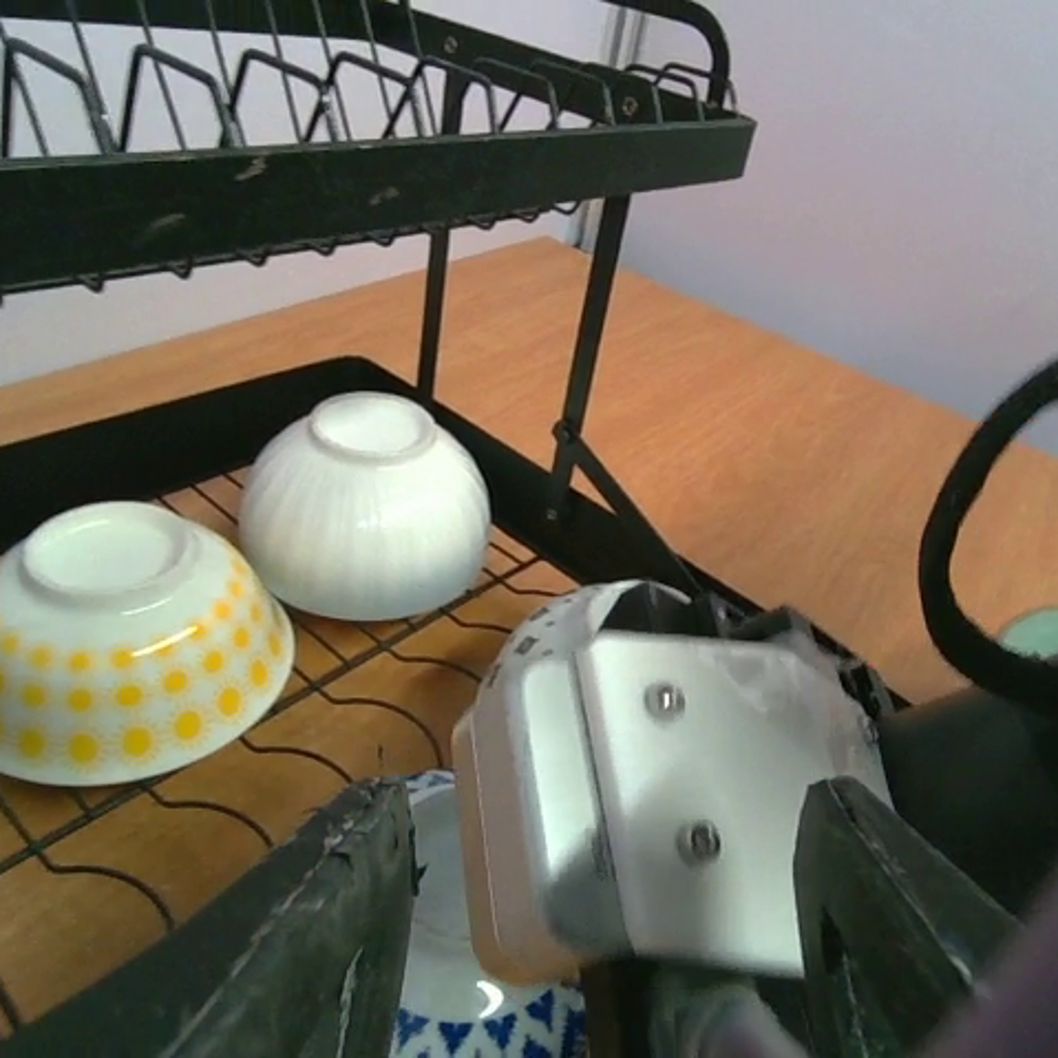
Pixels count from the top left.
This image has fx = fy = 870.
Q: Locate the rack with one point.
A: (x=316, y=164)
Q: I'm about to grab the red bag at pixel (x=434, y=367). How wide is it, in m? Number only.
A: not in view
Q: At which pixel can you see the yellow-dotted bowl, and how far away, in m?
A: (x=113, y=639), 0.287 m
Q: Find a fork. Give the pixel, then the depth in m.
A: can't see any fork
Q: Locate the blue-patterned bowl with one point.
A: (x=467, y=1023)
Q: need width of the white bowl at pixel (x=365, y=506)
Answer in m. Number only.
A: 0.109
